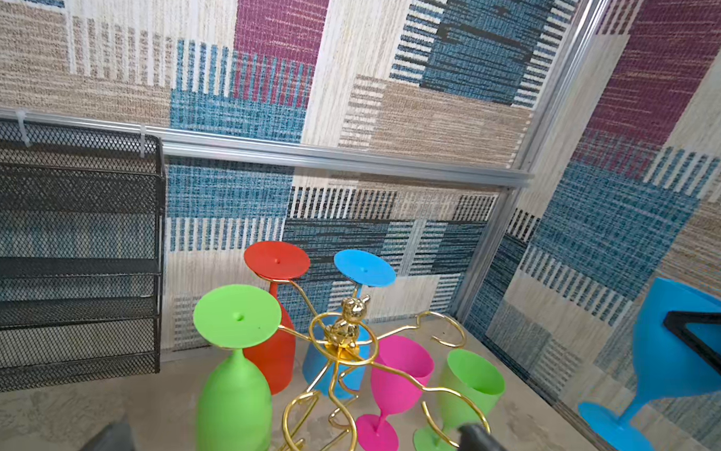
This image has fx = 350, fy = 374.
Prompt: Point (272, 237) is how far from the camera? Give it in centimetres. Digits only.
Response: 65.8

Prompt: In this picture, how far from the camera is point (416, 63)? Give it in centimetres. Digits only.
Response: 65.6

Prompt: Where along the depth axis is point (268, 47), counting from the camera? Give it in centimetres. Digits only.
Response: 50.9

Prompt: Tell me: point (7, 277) or point (516, 21), which is nearer the camera?
Response: point (7, 277)

Prompt: What's the distance from my viewpoint to point (487, 118)? Give it in centimetres. Digits only.
Response: 81.2

Prompt: Point (525, 405) — depth? Give it in centimetres. Digits only.
Response: 78.0

Prompt: Judging from the image, how far is point (268, 47) from point (516, 21)? Give it in centimetres. Digits only.
Response: 48.3

